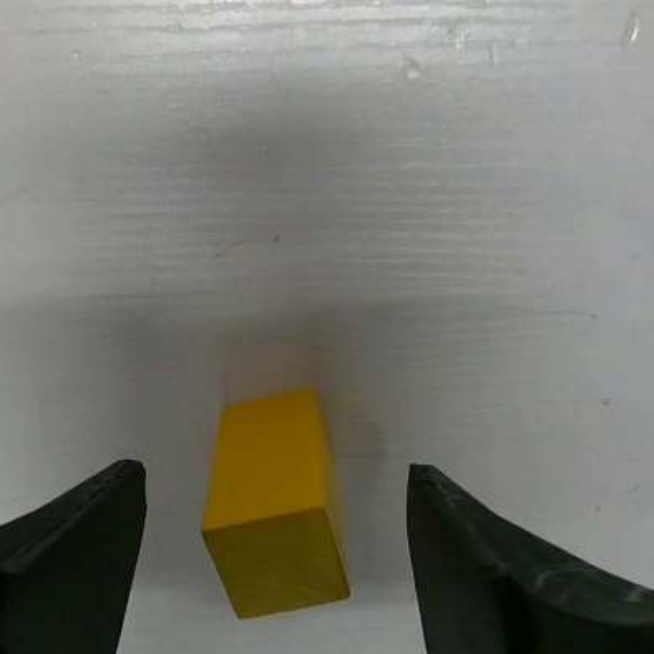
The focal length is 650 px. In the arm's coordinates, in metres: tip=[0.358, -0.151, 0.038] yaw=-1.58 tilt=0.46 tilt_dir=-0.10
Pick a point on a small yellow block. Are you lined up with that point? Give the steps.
Small yellow block: pixel (273, 523)
Where the gripper would land: (272, 478)
Gap right in the picture ~ 0.000 m
Gap up in the picture ~ 0.004 m
Picture right, in the arm's axes = (cos(yaw), sin(yaw)) = (cos(-1.58), sin(-1.58)) = (-0.009, -1.000)
Picture up, in the arm's axes = (-sin(yaw), cos(yaw)) = (1.000, -0.009)
Move = gap right * picture right + gap up * picture up = 0.000 * (-0.009, -1.000) + 0.004 * (1.000, -0.009) = (0.004, 0.000) m
Target = tip + move = (0.358, -0.151) + (0.004, 0.000) = (0.362, -0.151) m
Length of the move = sqrt(0.004**2 + 0.000**2) = 0.004 m
Lined up (within 0.02 m)? 0.004 < 0.02, so yes
